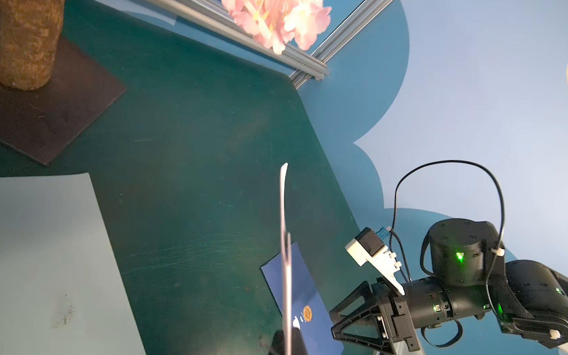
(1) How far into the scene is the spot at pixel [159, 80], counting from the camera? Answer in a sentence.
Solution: The distance between the camera and the spot at pixel [159, 80] comes out to 14.0 inches.
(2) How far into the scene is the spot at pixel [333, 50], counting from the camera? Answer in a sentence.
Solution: The distance between the camera and the spot at pixel [333, 50] comes out to 26.6 inches.
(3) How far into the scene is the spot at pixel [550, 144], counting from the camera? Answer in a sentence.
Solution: The distance between the camera and the spot at pixel [550, 144] comes out to 19.0 inches.
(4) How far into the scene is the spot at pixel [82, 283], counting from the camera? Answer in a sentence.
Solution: The distance between the camera and the spot at pixel [82, 283] comes out to 7.9 inches.
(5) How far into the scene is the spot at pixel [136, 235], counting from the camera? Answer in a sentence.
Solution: The distance between the camera and the spot at pixel [136, 235] comes out to 9.8 inches.
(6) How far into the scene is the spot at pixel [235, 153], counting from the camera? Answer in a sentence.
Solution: The distance between the camera and the spot at pixel [235, 153] comes out to 16.3 inches.
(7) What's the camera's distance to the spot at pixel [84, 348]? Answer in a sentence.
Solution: The camera is separated from the spot at pixel [84, 348] by 7.2 inches.
